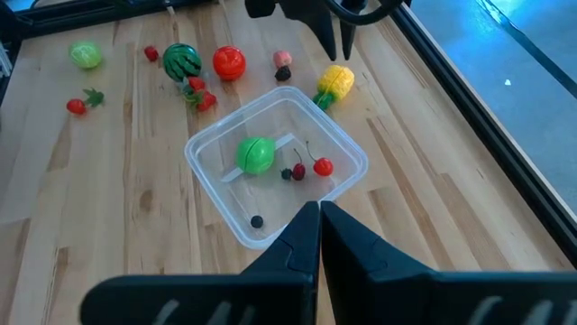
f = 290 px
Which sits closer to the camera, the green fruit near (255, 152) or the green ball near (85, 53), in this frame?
The green fruit.

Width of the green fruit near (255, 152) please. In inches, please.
Roughly 1.9 in.

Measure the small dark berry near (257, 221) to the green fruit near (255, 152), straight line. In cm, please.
Roughly 8.8 cm.

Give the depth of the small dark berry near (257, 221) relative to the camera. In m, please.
Roughly 0.365 m.

